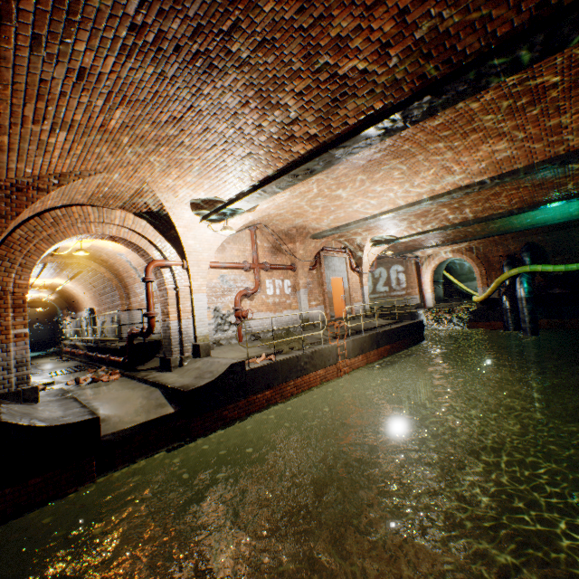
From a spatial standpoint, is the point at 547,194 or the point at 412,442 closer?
the point at 547,194

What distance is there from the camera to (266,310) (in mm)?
11484

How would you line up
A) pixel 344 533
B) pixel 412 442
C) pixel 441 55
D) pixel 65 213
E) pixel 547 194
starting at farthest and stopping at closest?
pixel 412 442 > pixel 547 194 > pixel 344 533 > pixel 65 213 > pixel 441 55

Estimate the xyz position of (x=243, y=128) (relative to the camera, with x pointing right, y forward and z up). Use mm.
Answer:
(-792, 5020, 2784)

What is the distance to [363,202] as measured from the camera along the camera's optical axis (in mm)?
9320

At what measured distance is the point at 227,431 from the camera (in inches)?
284

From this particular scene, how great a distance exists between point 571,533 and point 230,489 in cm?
931

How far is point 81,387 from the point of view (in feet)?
28.1

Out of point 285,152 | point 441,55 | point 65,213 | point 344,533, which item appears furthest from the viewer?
point 344,533

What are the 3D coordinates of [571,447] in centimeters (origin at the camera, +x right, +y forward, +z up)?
(1156, 1188, -648)

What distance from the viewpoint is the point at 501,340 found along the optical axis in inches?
709

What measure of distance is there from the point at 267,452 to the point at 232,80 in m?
8.42

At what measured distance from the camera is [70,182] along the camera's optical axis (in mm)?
6039

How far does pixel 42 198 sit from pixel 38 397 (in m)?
4.35

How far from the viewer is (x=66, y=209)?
23.4 feet

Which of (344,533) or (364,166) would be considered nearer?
(364,166)

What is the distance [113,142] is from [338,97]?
393 cm

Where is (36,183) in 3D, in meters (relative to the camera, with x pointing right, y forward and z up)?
(-5.05, 5.79, 2.12)

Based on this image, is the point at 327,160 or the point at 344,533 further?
the point at 344,533

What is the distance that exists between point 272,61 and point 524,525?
498 inches

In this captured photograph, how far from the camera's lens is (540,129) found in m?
6.06

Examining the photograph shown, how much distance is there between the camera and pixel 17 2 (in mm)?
2584

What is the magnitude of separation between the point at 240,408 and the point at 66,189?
6.48 meters
